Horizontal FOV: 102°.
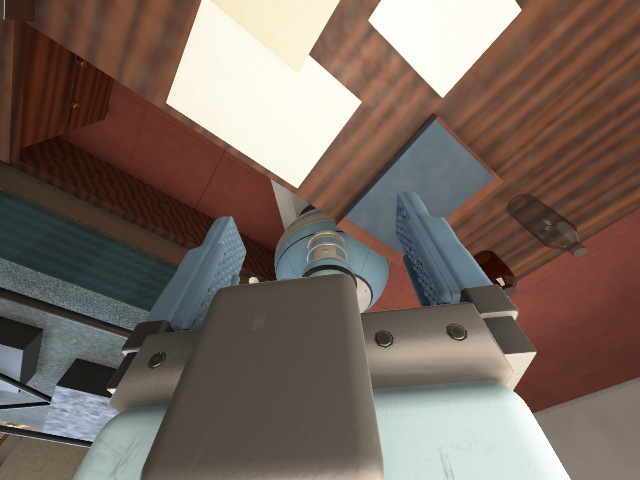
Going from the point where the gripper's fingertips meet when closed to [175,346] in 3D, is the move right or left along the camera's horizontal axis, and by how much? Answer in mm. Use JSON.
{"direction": "left", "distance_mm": 38}

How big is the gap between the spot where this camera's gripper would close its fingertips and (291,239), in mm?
924

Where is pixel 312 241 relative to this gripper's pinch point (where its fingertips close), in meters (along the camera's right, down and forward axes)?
(-0.025, 0.015, 0.816)

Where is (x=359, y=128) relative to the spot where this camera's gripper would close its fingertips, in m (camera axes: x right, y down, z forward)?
(0.096, -0.254, 0.460)

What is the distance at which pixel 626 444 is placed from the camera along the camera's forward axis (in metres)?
2.81

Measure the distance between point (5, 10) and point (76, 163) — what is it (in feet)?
3.36

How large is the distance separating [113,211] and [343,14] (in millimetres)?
1300

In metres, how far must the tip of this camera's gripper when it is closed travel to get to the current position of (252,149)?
0.55

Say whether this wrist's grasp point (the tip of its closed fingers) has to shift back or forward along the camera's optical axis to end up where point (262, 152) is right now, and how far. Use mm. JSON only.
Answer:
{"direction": "forward", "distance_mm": 489}

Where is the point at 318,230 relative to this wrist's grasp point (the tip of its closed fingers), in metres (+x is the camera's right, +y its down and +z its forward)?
(-0.003, -0.028, 0.873)

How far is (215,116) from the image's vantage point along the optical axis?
598 millimetres

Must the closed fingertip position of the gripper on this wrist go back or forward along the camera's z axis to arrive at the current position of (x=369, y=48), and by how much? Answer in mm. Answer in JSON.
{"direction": "forward", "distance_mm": 369}

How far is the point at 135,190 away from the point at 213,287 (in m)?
1.56

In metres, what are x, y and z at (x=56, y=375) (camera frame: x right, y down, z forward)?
(-1.396, 0.718, 1.387)

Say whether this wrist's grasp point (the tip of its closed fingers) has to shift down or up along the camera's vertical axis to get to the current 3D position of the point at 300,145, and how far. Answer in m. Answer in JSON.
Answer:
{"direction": "up", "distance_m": 0.221}

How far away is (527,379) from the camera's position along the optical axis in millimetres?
2974

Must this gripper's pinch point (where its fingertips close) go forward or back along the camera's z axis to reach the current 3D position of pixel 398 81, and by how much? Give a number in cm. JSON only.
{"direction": "forward", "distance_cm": 40.3}

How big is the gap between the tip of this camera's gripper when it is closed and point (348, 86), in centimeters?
52.4

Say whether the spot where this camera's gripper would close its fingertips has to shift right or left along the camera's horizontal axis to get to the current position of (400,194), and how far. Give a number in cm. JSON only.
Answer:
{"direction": "right", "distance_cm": 4.6}

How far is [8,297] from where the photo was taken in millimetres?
914
